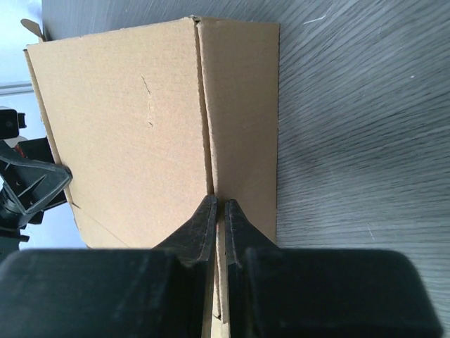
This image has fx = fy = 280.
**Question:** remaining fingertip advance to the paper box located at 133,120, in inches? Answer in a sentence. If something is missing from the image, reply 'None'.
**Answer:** For the fingertips to be even with the paper box located at 133,120, the arm must advance 2.1 in.

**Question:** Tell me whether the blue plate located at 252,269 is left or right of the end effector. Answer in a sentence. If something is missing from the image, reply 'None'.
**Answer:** None

